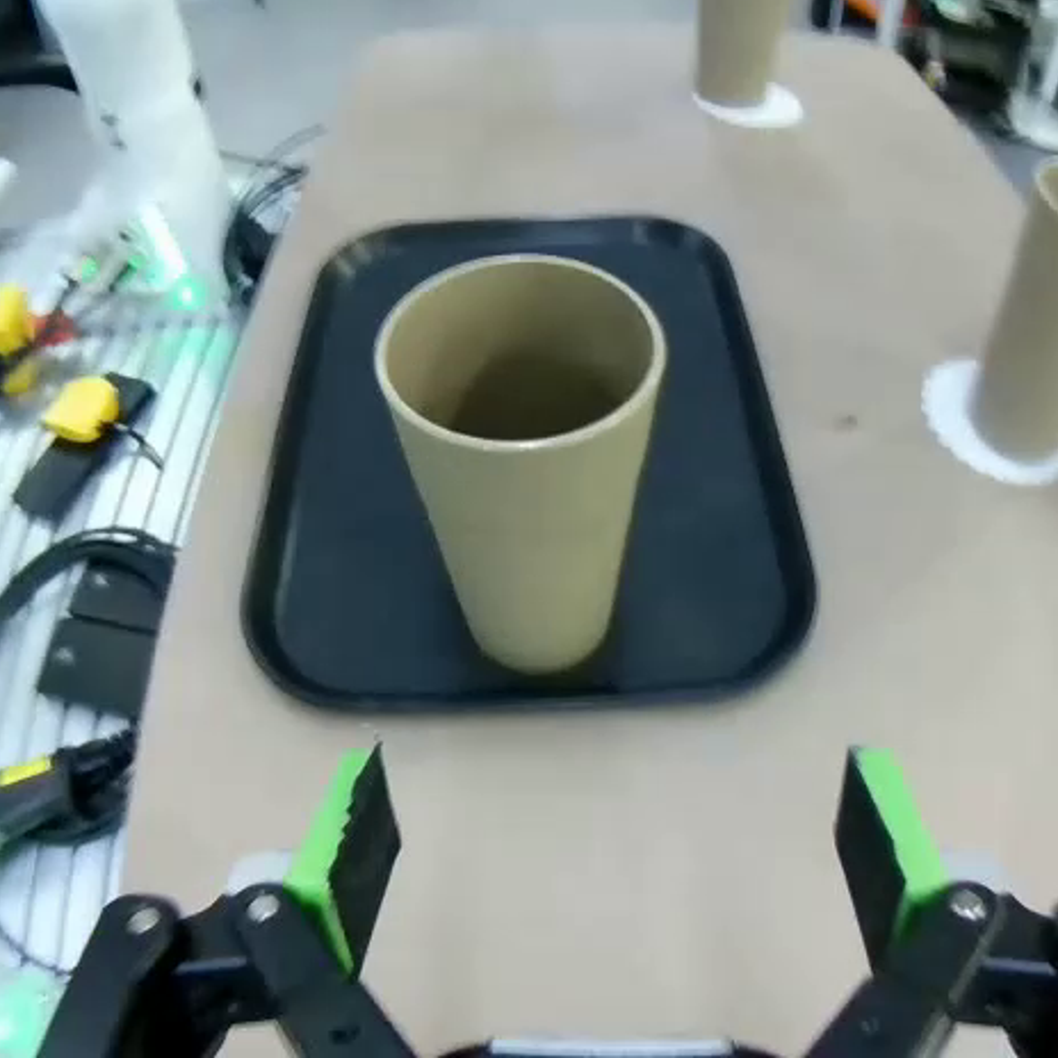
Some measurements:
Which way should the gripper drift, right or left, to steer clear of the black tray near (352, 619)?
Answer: right
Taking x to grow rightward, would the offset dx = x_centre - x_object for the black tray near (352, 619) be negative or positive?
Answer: positive
